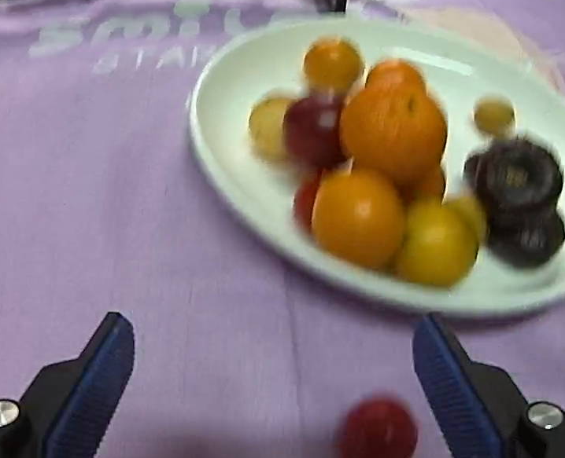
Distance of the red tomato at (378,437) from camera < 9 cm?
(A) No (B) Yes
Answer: (A) No
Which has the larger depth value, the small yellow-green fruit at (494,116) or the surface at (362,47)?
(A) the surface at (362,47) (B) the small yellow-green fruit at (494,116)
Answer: (A) the surface at (362,47)
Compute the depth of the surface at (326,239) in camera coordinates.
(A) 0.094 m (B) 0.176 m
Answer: (B) 0.176 m
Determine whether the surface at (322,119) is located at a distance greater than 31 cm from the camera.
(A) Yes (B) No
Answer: (B) No
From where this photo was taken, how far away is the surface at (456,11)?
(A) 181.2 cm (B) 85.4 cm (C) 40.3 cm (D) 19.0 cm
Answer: (C) 40.3 cm
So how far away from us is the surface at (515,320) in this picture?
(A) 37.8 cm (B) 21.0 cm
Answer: (B) 21.0 cm
